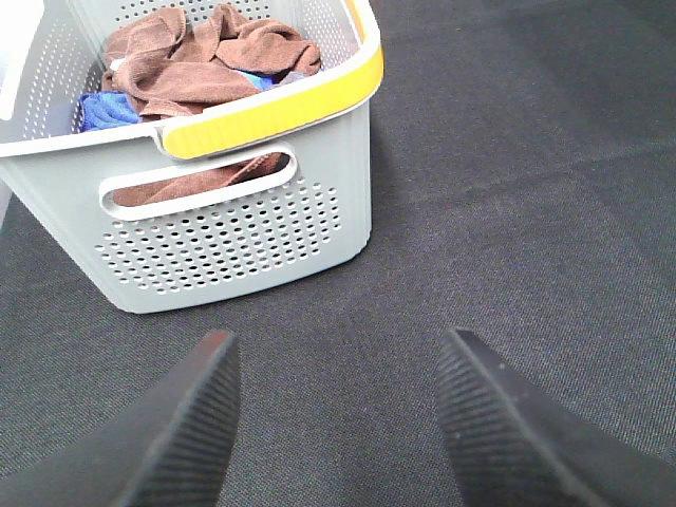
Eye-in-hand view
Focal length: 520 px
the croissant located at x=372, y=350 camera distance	Croissant not found.
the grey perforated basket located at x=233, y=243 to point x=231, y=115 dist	117 mm.
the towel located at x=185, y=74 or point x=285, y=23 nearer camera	The towel located at x=185, y=74.
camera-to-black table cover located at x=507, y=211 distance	470 mm.
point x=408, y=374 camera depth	379 mm.
